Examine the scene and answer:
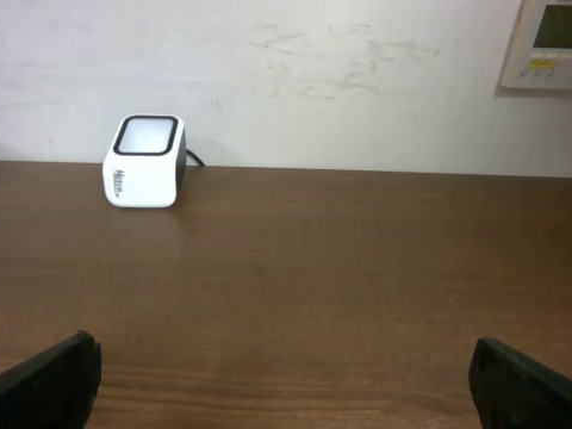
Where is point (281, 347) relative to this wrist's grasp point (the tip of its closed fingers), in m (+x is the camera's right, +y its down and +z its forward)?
(-0.003, 0.072, 0.216)

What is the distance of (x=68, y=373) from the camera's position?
0.269 feet

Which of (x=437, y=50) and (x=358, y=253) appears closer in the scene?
(x=358, y=253)

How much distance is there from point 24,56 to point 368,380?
61.3 centimetres

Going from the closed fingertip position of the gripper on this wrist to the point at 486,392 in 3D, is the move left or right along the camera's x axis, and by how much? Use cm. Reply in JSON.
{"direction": "right", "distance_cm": 4.6}

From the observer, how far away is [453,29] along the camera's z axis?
54.4 centimetres

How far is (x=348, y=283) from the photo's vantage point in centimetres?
38.4

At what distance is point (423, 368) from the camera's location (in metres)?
0.297

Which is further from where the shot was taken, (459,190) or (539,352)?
(459,190)

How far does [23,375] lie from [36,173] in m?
0.617

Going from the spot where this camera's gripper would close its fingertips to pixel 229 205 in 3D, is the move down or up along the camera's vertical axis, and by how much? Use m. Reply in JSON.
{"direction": "up", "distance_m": 0.046}

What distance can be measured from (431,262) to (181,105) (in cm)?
41.8

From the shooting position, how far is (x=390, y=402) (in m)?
0.272

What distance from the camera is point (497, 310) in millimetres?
358

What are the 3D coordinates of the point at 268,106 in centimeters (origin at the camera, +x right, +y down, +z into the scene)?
(-2.6, -16.5, 59.0)

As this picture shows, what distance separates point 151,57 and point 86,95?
0.118m

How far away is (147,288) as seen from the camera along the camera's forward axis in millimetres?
366

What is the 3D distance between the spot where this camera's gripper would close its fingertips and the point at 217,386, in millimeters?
209

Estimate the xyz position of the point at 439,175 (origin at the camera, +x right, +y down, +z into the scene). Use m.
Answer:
(0.250, -0.063, 0.631)

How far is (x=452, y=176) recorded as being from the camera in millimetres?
629

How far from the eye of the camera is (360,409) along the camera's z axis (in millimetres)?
267

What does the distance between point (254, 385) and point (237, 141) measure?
41.6 centimetres

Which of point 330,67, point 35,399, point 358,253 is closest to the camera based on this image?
point 35,399

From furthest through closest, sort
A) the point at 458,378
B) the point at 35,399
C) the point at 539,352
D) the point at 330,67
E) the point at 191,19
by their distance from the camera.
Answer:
the point at 330,67 > the point at 191,19 > the point at 539,352 > the point at 458,378 > the point at 35,399

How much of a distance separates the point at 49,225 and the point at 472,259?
19.23 inches

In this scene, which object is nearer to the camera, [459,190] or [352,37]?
[352,37]

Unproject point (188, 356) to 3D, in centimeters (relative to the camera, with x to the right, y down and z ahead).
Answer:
(-7.5, 11.0, 29.9)
